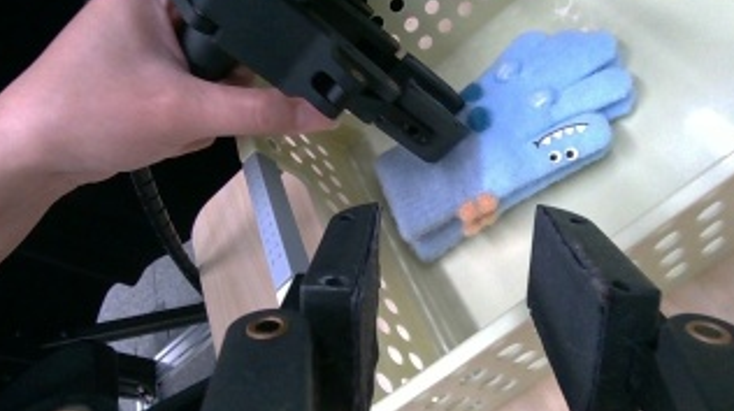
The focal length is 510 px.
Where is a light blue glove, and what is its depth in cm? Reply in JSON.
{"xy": [544, 98], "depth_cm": 24.0}
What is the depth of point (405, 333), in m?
0.23
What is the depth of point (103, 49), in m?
0.19
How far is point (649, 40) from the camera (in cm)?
24.9
